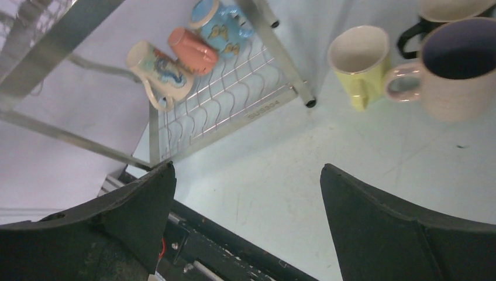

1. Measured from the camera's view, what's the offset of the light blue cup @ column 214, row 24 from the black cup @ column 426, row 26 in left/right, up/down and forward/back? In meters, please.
0.306 m left, then 0.087 m up, then 0.189 m forward
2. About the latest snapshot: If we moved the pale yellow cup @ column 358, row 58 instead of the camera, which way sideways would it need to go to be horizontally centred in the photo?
left
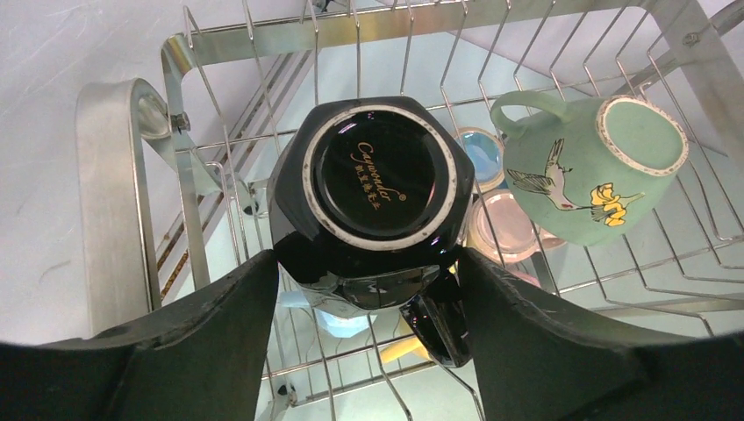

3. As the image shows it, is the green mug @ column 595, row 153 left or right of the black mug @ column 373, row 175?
right
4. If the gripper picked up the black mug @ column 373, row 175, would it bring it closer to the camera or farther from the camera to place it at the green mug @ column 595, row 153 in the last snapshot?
farther
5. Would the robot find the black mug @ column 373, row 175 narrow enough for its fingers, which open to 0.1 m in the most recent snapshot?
yes
